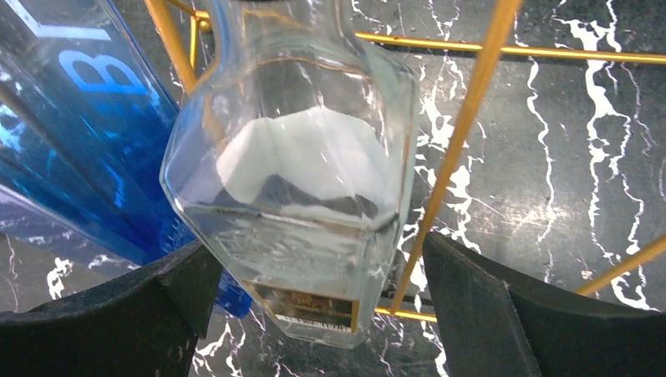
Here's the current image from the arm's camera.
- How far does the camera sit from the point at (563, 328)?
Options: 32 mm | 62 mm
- 62 mm
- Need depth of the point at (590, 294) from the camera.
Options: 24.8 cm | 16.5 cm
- 24.8 cm
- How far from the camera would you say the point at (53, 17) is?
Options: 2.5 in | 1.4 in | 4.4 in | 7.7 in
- 4.4 in
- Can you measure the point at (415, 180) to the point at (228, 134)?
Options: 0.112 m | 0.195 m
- 0.195 m
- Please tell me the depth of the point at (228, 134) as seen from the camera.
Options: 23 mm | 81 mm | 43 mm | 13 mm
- 81 mm
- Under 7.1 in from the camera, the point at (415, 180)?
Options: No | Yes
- No
